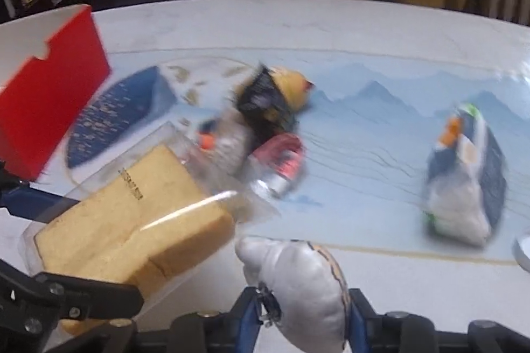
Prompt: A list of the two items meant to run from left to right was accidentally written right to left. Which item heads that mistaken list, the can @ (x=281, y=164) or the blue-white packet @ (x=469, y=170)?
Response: The blue-white packet.

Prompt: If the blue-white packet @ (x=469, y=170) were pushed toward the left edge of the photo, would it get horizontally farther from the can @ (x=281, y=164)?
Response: No.

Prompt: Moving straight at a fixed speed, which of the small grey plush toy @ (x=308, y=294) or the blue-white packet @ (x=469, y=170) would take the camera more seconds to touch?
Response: The blue-white packet.

